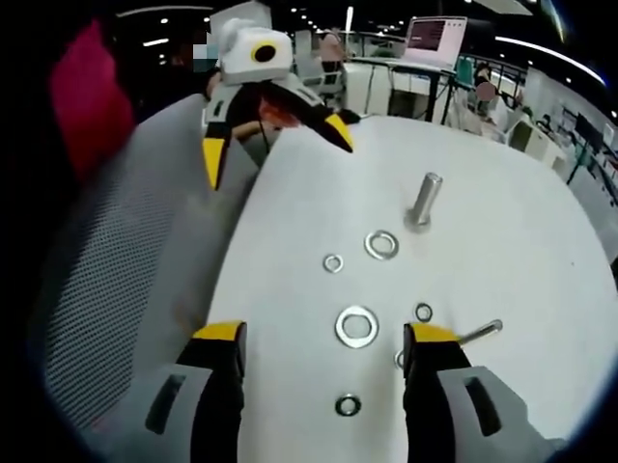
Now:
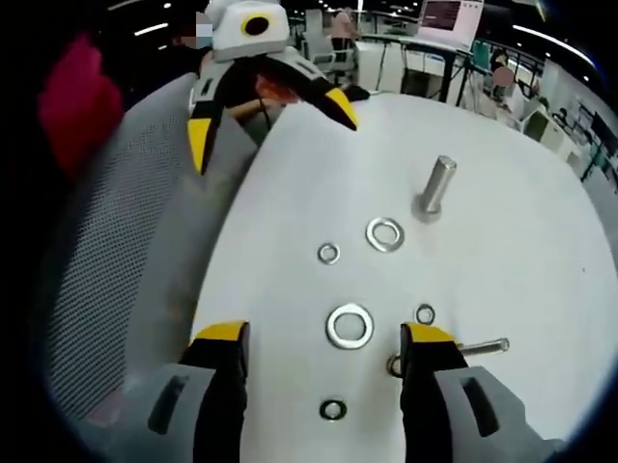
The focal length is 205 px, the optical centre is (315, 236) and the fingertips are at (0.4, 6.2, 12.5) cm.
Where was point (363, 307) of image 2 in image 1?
[367, 308]
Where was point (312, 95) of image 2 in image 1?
[312, 120]
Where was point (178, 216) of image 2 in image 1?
[184, 233]
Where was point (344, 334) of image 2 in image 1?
[352, 333]
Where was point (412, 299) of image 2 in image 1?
[411, 300]
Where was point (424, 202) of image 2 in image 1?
[415, 214]
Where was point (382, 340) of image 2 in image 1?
[387, 338]
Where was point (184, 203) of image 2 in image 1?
[190, 221]
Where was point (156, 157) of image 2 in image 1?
[166, 173]
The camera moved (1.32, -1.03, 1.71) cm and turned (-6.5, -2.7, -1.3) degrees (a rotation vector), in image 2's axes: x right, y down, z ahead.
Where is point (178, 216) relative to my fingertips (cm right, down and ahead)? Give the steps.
In image 1: (184, 233)
Lens distortion: too large to triangulate
Depth ≈ 18.2 cm
Right of the camera ≈ -14.6 cm
Down from the camera ≈ -2.1 cm
From the fingertips = (right, down, depth) - fingertips = (-14.6, -2.1, 18.2) - (0.4, 6.2, 12.5) = (-15.0, -8.3, 5.7) cm
Would the fingertips close on that exact spot? no
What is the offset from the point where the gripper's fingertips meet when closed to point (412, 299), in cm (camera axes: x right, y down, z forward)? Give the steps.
In image 1: (411, 300)
Lens distortion: noticeable, but triangulation still works here
Without the rotation = (411, 300) rotated by (6.5, 2.7, 1.3) degrees = (419, 279)
Parallax in y = 279 - 299 = -20 px
Pixels from centre = 279 - 236 = 43 px
Depth = (focal length * move down - pixels from centre * move ahead) / parallax = (205 * (-1.03) - 43 * 1.71) / (-20) = (-211.15 - 73.53) / (-20) = -284.68 / (-20) = 14.2 cm
Right of the camera ≈ 7.5 cm
Down from the camera ≈ 4.9 cm
From the fingertips = (right, down, depth) - fingertips = (7.5, 4.9, 14.2) - (0.4, 6.2, 12.5) = (7.1, -1.3, 1.7) cm
Would the fingertips close on that exact spot? no
